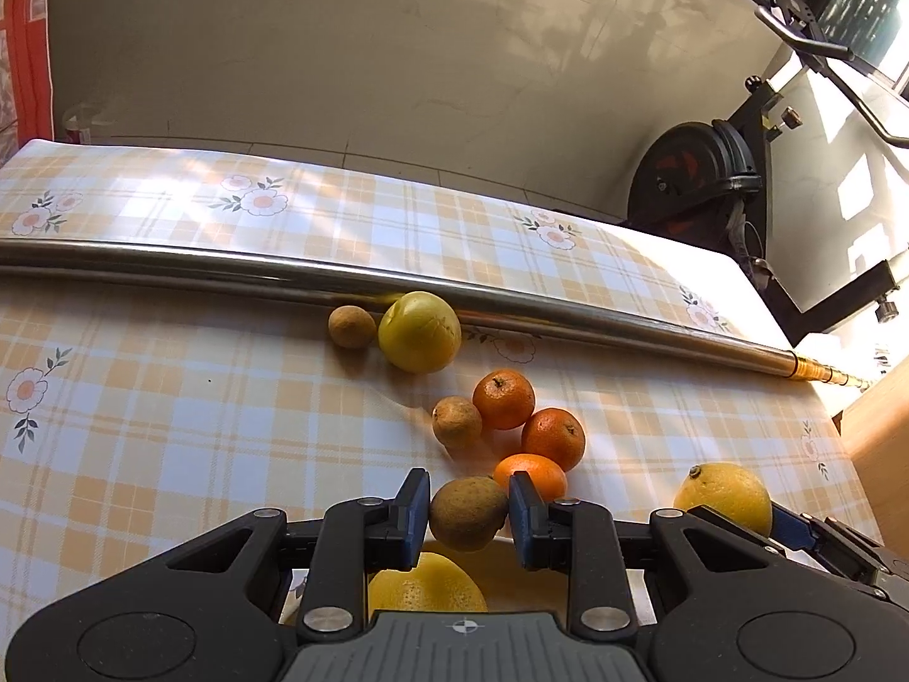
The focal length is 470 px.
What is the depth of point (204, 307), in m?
0.26
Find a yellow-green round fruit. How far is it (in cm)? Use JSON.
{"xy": [728, 487], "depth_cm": 20.9}
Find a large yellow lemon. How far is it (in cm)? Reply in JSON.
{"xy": [438, 584], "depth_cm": 16.0}
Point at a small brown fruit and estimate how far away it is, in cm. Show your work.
Position in the image: (350, 326)
Opposite edges: (328, 327), (376, 327)
Apparent size = 376 − 328 = 48 px
Physical size ≈ 2.8 cm
Distance = focal length × physical size ÷ apparent size = 470 × 2.8 ÷ 48 = 27.4 cm
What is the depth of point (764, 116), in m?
0.85
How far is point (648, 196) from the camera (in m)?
1.24
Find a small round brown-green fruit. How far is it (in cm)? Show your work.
Position in the image: (466, 508)
Opposite edges: (468, 477), (468, 551)
Apparent size = 551 − 477 = 74 px
Physical size ≈ 2.0 cm
Distance = focal length × physical size ÷ apparent size = 470 × 2.0 ÷ 74 = 12.7 cm
